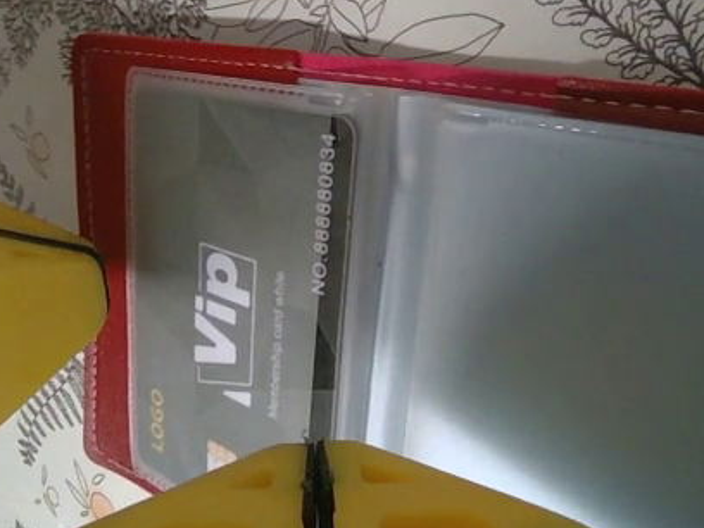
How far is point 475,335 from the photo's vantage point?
0.104 meters

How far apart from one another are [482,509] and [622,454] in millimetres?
33

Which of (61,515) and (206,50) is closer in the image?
(206,50)

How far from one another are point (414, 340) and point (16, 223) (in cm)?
7.9

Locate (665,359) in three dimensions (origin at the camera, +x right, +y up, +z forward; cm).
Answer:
(4.0, -1.2, 9.0)

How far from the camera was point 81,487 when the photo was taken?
0.189m

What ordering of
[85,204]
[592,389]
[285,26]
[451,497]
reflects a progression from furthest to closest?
[85,204] → [285,26] → [592,389] → [451,497]

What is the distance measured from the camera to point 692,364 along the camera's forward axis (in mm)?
89

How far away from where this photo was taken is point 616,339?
0.093 m

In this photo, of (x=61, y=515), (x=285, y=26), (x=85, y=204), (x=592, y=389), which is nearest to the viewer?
(x=592, y=389)

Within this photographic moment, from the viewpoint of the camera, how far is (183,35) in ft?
0.429

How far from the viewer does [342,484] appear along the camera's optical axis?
7.8cm

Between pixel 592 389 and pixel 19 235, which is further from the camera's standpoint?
pixel 19 235

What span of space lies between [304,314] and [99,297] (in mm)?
41

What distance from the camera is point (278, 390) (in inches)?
4.97

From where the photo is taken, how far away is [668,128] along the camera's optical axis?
0.279 feet

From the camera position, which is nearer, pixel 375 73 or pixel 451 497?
pixel 451 497

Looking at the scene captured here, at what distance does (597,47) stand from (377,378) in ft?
0.202

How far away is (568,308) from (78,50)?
11.4cm

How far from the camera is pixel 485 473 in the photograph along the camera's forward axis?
0.109 m

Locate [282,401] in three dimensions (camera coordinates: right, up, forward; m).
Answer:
(-0.013, -0.025, 0.126)

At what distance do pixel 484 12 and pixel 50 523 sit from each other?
0.192 m

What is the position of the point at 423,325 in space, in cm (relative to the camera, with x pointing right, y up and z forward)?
(1.1, -1.0, 10.9)
